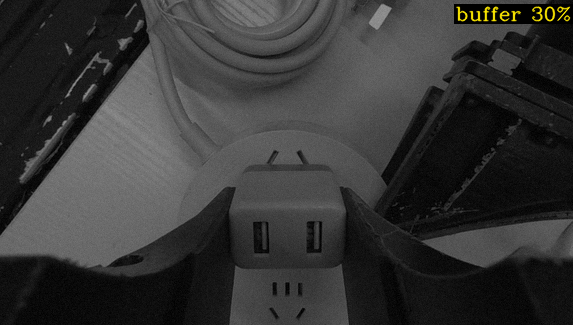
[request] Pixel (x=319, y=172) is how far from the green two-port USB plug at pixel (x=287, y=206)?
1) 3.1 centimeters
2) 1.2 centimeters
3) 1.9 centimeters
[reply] 1
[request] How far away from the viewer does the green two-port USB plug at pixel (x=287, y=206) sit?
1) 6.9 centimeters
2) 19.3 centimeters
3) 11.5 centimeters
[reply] 3
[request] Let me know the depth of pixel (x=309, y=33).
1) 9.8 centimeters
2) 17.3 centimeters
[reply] 2
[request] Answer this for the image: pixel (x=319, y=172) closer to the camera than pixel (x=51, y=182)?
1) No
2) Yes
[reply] 2
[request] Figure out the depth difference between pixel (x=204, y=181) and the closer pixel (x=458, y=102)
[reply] 2.8 centimeters
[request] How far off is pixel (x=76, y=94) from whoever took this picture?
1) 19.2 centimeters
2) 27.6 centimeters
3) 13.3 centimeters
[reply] 1
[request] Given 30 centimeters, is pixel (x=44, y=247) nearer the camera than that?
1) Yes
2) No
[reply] 1
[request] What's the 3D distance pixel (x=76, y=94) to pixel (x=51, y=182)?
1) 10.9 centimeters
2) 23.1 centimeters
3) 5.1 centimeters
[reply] 3
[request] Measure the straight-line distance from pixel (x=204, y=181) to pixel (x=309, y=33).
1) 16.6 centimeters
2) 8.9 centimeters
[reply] 2
